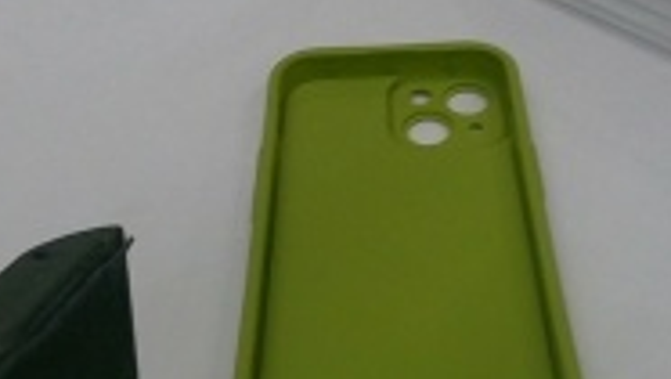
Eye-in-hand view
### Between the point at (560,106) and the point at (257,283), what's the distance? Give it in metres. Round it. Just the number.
0.11

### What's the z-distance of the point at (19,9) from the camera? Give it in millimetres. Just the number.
306

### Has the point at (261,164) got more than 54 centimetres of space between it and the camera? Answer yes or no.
no

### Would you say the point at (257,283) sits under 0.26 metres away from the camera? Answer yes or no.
yes

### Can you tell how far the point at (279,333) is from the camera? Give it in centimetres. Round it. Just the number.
19

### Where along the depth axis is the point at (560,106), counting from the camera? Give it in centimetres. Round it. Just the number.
24

